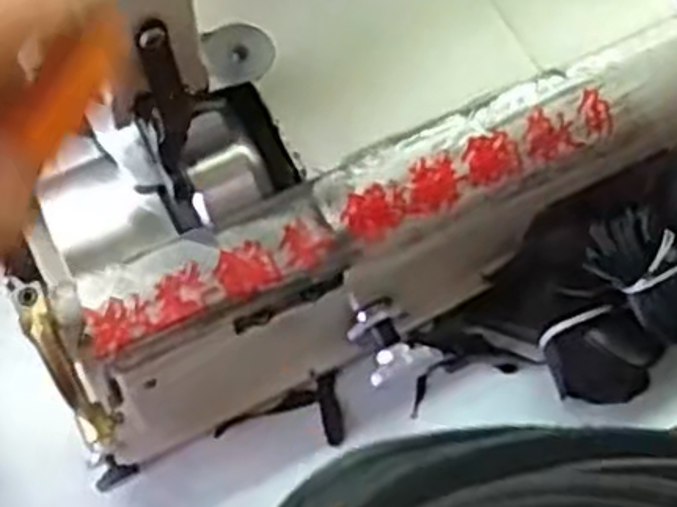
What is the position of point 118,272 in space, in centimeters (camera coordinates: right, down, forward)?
(-10.1, 0.8, 45.6)

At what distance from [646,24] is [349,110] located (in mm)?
165

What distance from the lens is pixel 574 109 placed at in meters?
0.493

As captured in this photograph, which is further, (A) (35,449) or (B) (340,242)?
(A) (35,449)

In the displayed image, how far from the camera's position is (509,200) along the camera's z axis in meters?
0.502

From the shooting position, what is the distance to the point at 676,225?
565mm

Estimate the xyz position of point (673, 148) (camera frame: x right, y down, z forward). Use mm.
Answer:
(184, -59, 557)

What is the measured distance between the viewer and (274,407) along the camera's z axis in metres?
0.580

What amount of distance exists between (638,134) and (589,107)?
0.117 ft

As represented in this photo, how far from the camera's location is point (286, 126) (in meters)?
0.483

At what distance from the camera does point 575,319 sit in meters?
0.569

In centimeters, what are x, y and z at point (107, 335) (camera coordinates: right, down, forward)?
(-10.4, 3.6, 44.9)

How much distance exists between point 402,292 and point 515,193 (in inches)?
3.70

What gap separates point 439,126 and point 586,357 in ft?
0.529

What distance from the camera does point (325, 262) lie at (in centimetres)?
47.1

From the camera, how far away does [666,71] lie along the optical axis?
499 millimetres

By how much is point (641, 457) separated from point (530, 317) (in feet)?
0.694

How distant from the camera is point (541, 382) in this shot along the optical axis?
0.588 m

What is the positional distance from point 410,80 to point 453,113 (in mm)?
28
